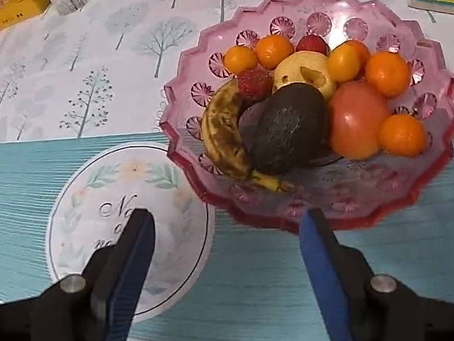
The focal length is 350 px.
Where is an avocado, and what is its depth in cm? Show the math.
Location: (285, 127)
Endpoints: (274, 174), (308, 85)
Size in pixels = sqrt((308 - 274)^2 + (174 - 85)^2) = 95 px
Real size ≈ 7.9 cm
Distance = focal length * real size / size in pixels = 350 * 7.9 / 95 = 29.1 cm
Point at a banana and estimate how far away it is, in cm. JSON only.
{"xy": [223, 132], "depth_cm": 30.0}
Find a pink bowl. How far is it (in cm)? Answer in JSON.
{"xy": [436, 98], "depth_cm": 27.4}
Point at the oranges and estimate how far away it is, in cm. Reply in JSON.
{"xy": [402, 135], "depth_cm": 24.8}
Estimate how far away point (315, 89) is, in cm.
28.0
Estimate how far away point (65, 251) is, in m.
0.337
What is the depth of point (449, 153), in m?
0.227
